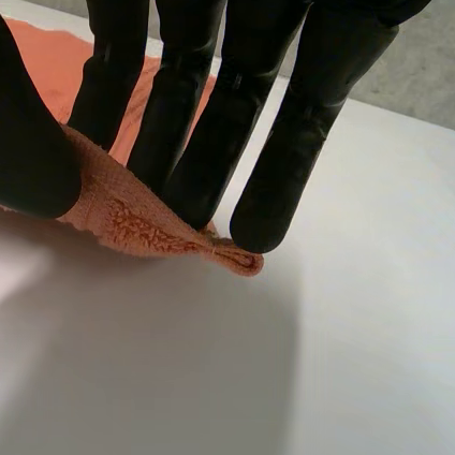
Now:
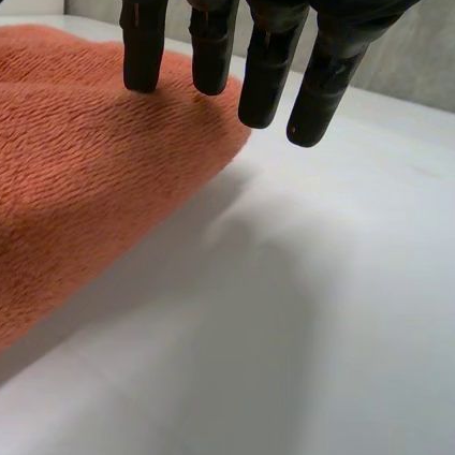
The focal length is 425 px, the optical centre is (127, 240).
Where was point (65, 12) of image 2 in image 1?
out of view
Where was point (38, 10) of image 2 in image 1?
out of view
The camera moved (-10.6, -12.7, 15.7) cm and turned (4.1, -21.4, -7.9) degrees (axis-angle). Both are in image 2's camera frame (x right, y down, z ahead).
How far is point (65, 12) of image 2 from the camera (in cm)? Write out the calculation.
Match in image 1: out of view, so can't triangulate
Estimated depth: about 82.0 cm
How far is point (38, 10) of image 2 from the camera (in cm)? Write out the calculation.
Match in image 1: out of view, so can't triangulate
Estimated depth: about 76.4 cm
